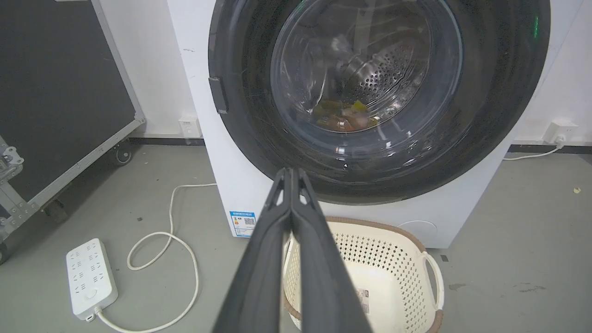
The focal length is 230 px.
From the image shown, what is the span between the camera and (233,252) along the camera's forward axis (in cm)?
67.1

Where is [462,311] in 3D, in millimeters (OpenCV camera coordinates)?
(402, 360, 519)

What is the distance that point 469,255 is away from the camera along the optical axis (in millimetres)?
630

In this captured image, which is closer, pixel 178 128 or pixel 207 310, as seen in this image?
pixel 207 310

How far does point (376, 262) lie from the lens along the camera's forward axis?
1.952ft

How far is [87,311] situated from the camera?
1.735 ft

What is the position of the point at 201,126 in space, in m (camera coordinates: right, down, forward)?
(-0.189, -0.072, 0.462)

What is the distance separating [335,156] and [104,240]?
0.809 metres

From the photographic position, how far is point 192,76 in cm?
40.4

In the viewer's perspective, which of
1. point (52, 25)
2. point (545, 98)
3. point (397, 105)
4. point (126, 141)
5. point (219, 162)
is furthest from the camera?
point (126, 141)

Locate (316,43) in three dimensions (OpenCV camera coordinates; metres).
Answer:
(0.038, -0.201, 0.384)

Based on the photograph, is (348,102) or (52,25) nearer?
(348,102)

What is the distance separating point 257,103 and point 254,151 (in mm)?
94

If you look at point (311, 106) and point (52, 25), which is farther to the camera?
point (52, 25)

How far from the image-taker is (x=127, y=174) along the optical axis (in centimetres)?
102.7

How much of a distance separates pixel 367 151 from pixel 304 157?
13.3 centimetres

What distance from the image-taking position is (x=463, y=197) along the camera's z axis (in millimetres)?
501

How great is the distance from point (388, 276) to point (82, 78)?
47.57 inches

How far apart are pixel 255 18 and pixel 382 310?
0.651 meters

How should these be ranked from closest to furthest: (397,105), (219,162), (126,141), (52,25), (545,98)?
(397,105)
(219,162)
(52,25)
(545,98)
(126,141)

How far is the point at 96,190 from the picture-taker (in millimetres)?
942

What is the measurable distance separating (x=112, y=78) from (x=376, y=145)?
1.096 m

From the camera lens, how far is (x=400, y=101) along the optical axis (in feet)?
1.389
